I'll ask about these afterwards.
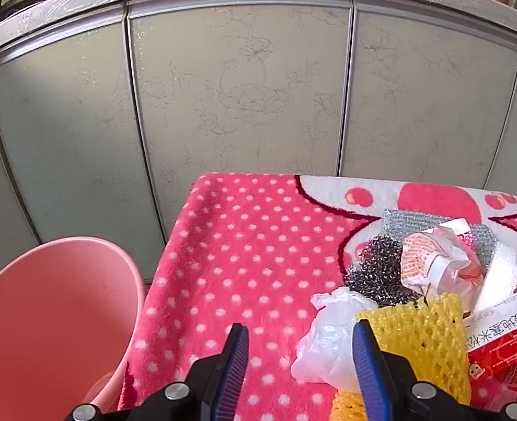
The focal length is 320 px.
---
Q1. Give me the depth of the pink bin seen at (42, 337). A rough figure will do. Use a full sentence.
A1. From where the picture was taken, the pink bin seen at (42, 337) is about 31 cm away.

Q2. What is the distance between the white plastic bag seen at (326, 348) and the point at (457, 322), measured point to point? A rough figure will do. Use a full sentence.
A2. The white plastic bag seen at (326, 348) and the point at (457, 322) sit about 7 cm from each other.

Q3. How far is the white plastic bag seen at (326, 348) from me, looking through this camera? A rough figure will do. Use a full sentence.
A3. Relative to the camera, the white plastic bag seen at (326, 348) sits at a depth of 15 cm.

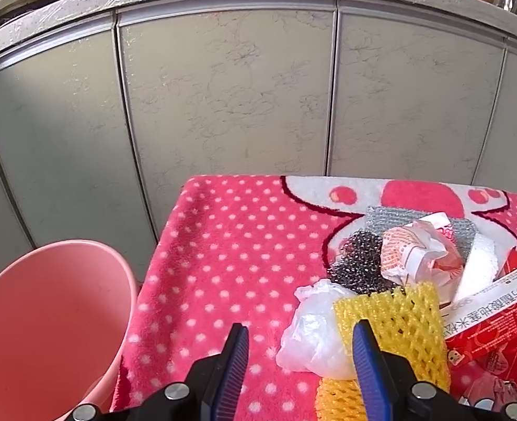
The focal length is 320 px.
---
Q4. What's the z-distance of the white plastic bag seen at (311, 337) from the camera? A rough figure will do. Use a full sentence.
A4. The white plastic bag seen at (311, 337) has a depth from the camera of 16 cm.

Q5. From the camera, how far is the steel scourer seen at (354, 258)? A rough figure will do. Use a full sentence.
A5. In camera coordinates, the steel scourer seen at (354, 258) has a depth of 23 cm.

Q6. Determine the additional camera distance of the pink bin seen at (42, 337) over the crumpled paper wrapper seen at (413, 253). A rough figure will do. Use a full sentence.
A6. Behind the crumpled paper wrapper seen at (413, 253), at a greater camera distance, sits the pink bin seen at (42, 337), by 13 cm.

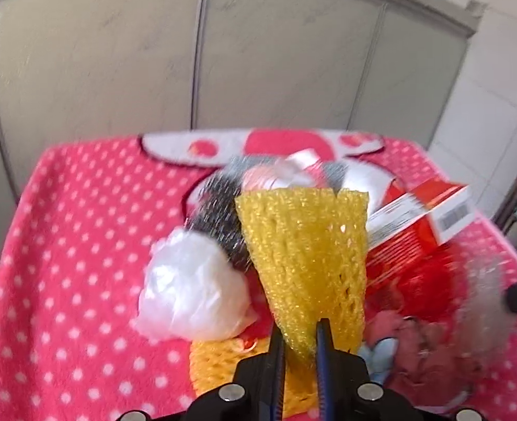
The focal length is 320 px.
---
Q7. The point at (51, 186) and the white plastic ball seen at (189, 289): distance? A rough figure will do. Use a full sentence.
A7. The distance of the point at (51, 186) from the white plastic ball seen at (189, 289) is about 20 cm.

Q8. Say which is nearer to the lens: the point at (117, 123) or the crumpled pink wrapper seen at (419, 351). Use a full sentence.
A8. From the camera's viewpoint, the closer of the point at (117, 123) and the crumpled pink wrapper seen at (419, 351) is the crumpled pink wrapper seen at (419, 351).

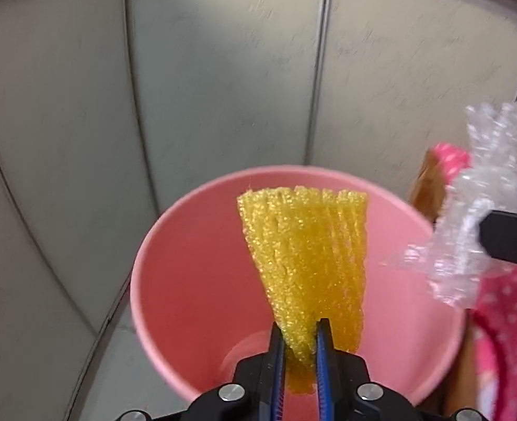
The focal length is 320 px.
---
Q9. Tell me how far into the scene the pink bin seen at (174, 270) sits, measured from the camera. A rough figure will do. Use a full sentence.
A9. Looking through the camera, the pink bin seen at (174, 270) is about 23 cm away.

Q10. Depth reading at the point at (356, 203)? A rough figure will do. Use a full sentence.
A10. The distance from the camera to the point at (356, 203) comes out to 12 cm.

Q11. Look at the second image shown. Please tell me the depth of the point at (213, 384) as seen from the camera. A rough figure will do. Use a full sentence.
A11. The point at (213, 384) lies at roughly 8 cm from the camera.

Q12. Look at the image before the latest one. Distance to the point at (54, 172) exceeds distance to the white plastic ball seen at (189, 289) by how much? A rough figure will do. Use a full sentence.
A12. Compared with the white plastic ball seen at (189, 289), the point at (54, 172) is farther from the lens by 12 cm.

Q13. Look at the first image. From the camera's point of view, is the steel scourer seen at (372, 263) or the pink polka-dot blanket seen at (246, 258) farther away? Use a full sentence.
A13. Between the pink polka-dot blanket seen at (246, 258) and the steel scourer seen at (372, 263), the one lying at greater depth is the pink polka-dot blanket.

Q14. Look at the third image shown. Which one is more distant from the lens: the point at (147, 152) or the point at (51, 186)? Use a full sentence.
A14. Of the point at (147, 152) and the point at (51, 186), the camera is farther from the point at (147, 152).

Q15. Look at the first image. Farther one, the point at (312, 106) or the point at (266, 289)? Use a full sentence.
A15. For the point at (312, 106) versus the point at (266, 289), the deeper object is the point at (312, 106).

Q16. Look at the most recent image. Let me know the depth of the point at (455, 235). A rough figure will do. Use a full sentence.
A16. The image puts the point at (455, 235) at a depth of 11 cm.

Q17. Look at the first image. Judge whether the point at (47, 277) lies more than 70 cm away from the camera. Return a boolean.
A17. false

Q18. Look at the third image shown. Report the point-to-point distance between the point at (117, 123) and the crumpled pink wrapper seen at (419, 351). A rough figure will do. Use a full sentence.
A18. The segment joining the point at (117, 123) and the crumpled pink wrapper seen at (419, 351) has a length of 58 cm.

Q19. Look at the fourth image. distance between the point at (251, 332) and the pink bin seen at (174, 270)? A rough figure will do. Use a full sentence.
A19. Going straight from the point at (251, 332) to the pink bin seen at (174, 270) covers 20 cm.

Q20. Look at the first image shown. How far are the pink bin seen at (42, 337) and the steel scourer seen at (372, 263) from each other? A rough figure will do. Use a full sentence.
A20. distance from the pink bin seen at (42, 337) to the steel scourer seen at (372, 263) is roughly 38 cm

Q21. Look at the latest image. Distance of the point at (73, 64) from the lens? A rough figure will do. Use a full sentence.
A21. The depth of the point at (73, 64) is 42 cm.

